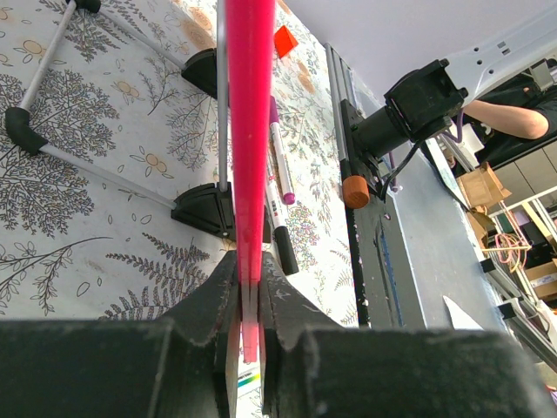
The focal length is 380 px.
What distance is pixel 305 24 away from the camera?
30.03 inches

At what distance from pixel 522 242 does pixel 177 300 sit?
4350mm

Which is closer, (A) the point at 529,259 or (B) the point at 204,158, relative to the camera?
(B) the point at 204,158

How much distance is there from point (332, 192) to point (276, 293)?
35.5 cm

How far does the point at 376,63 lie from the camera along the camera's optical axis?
2.716 feet

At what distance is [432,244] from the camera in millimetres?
647

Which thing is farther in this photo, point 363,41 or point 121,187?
point 363,41

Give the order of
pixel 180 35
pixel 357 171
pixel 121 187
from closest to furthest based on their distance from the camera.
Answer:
1. pixel 121 187
2. pixel 180 35
3. pixel 357 171

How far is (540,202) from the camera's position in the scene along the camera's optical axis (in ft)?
13.35

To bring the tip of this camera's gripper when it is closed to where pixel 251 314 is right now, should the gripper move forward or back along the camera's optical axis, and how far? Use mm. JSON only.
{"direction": "back", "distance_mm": 25}

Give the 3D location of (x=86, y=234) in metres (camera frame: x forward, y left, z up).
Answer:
(0.186, 0.099, -0.013)

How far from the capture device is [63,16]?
0.814ft

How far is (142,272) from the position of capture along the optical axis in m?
0.20

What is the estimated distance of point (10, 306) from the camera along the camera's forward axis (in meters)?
0.14

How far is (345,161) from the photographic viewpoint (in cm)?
52.0

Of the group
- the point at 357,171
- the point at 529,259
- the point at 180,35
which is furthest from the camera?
the point at 529,259

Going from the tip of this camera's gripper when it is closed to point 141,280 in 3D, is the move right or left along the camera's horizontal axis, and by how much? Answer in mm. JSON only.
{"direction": "left", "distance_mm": 62}

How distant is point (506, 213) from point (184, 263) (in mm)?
4454

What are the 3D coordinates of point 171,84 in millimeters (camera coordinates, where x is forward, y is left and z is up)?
(306, 90, 104)

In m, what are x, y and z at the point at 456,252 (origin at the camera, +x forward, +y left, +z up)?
(0.740, -0.341, -0.085)

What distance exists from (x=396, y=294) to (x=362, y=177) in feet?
0.47

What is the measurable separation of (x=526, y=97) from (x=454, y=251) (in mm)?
1032

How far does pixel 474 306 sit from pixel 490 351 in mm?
715

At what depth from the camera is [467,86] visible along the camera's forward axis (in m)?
0.49

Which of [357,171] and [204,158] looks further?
[357,171]

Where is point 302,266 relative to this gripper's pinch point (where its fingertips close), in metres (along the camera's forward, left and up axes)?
(0.174, -0.032, -0.029)

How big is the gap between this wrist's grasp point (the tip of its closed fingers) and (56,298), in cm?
9.1
